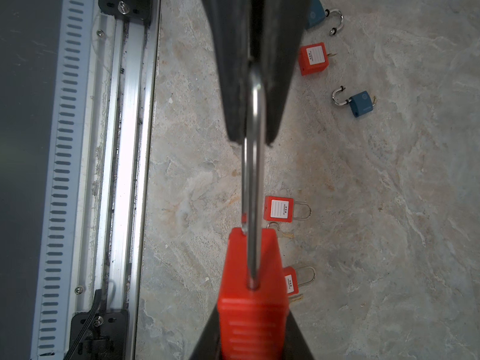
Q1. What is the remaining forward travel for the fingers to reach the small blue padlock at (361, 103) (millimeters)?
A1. 348 mm

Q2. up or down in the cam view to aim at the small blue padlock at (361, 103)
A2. Up

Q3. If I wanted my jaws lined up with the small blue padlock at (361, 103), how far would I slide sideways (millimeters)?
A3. Right 223 mm

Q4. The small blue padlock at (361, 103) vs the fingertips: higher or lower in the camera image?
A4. Higher

